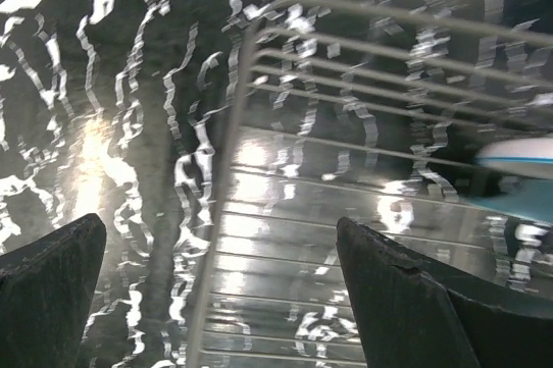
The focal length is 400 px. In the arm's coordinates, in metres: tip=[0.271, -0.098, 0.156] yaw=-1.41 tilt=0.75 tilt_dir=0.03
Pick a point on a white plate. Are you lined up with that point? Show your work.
White plate: pixel (519, 156)
Spot straight below the gripper: (201, 175)
Error right in the image ≈ 0.164 m
Error up in the image ≈ 0.023 m
Image right, in the arm's axes = (cos(yaw), sin(yaw)) = (cos(-1.41), sin(-1.41)) = (0.160, -0.987)
Image up, in the arm's axes = (-sin(yaw), cos(yaw)) = (0.987, 0.160)
Move = error right · image right + error up · image up = 0.164 · (0.160, -0.987) + 0.023 · (0.987, 0.160) = (0.049, -0.158) m
New position = tip + move = (0.271, -0.098) + (0.049, -0.158) = (0.320, -0.256) m
Distance to move = √(0.049² + (-0.158)²) = 0.165 m
Lined up (within 0.02 m)? 0.165 ≥ 0.02, so no
